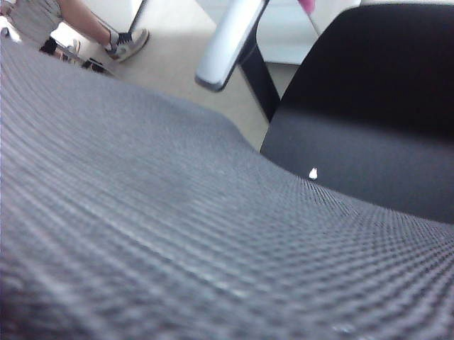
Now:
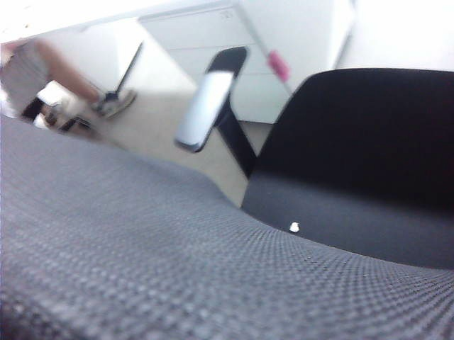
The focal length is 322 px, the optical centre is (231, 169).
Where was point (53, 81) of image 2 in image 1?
[64, 21]
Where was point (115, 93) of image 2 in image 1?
[129, 33]
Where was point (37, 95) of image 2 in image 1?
[49, 35]
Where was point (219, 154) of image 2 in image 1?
[238, 98]
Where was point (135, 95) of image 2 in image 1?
[148, 35]
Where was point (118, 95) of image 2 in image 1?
[132, 36]
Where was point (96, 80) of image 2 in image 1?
[108, 19]
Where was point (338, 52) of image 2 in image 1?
out of view
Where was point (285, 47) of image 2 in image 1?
out of view
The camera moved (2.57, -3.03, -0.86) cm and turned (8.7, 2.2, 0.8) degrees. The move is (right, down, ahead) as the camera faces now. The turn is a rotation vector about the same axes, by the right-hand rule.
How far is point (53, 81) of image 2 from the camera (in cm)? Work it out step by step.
Same point in image 1: (64, 21)
Lens distortion: small
With the camera's turn undone = (64, 21) rotated by (-8.7, -2.2, -0.8) degrees = (56, 77)
Parallax in y = 77 - 81 = -4 px, too small to triangulate
Depth ≈ 183.7 cm
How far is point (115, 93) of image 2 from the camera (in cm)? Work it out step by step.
Same point in image 1: (129, 33)
Lens distortion: small
With the camera's turn undone = (129, 33) rotated by (-8.7, -2.2, -0.8) degrees = (119, 88)
Parallax in y = 88 - 93 = -5 px, too small to triangulate
Depth ≈ 216.9 cm
